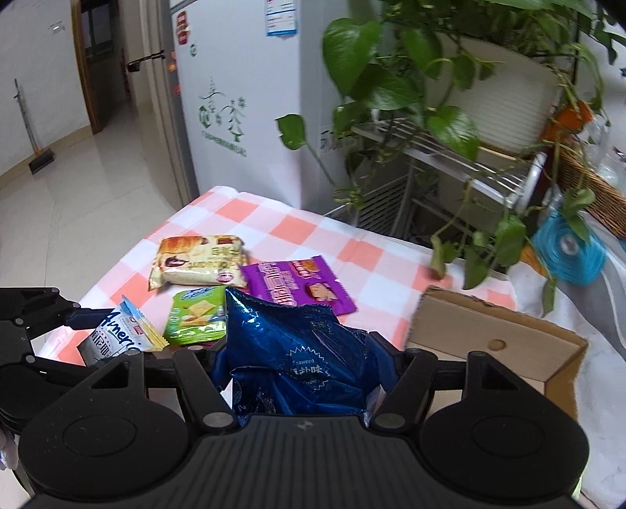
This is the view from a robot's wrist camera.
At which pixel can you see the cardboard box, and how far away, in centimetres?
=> <489, 332>, 22.4cm
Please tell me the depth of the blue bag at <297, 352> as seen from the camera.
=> 10.0cm
